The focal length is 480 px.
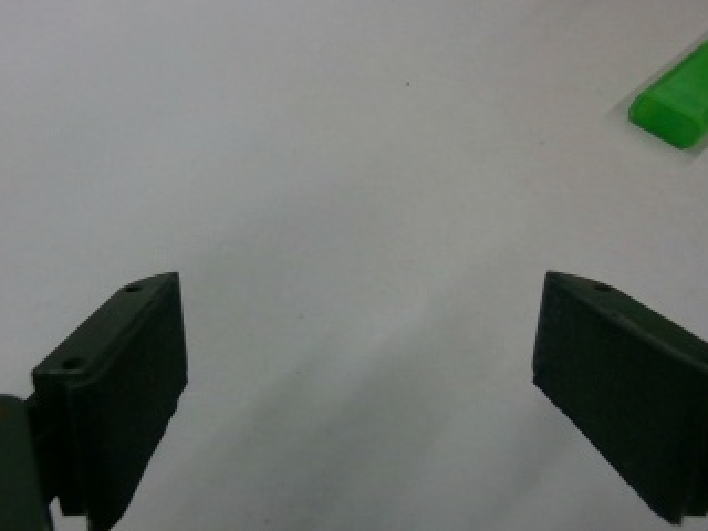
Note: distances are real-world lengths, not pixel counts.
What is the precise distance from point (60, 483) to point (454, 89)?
18.2 cm

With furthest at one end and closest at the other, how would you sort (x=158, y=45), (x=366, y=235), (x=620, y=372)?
(x=158, y=45) > (x=366, y=235) > (x=620, y=372)

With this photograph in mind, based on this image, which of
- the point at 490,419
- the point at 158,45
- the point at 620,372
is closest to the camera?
the point at 620,372

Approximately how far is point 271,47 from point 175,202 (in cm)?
8.8

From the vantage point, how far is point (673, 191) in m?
0.165

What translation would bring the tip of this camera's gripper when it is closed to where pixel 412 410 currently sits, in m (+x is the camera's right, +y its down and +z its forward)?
(0.014, 0.032, 0.017)

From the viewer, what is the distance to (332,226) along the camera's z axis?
161 millimetres

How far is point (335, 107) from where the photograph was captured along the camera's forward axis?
0.619ft

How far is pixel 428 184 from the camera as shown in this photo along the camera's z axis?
16.9 cm

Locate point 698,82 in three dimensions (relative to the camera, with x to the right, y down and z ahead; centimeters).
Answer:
(11.7, -6.2, 17.1)

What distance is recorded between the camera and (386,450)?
4.96 inches

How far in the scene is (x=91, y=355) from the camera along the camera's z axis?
0.062 metres

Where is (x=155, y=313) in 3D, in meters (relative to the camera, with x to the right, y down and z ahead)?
(-0.033, 0.008, 0.078)

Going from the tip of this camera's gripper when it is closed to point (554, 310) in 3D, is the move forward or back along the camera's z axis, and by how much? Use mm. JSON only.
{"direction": "back", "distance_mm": 19}

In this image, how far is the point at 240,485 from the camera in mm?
121

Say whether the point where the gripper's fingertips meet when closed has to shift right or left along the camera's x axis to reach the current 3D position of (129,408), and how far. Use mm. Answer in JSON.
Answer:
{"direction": "left", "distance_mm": 34}

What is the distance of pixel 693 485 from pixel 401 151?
13.2cm

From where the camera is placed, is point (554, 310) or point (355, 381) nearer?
point (554, 310)

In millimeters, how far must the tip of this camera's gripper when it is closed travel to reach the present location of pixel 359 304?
33

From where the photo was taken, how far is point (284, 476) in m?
0.123

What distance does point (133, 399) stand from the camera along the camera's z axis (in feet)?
0.228

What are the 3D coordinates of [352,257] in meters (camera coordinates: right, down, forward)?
(-0.001, -0.002, 0.155)

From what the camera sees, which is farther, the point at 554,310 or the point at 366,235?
the point at 366,235

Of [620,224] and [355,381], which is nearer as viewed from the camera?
[355,381]

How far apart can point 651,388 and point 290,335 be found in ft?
0.302

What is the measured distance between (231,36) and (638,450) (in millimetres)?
214

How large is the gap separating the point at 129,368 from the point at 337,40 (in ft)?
0.599
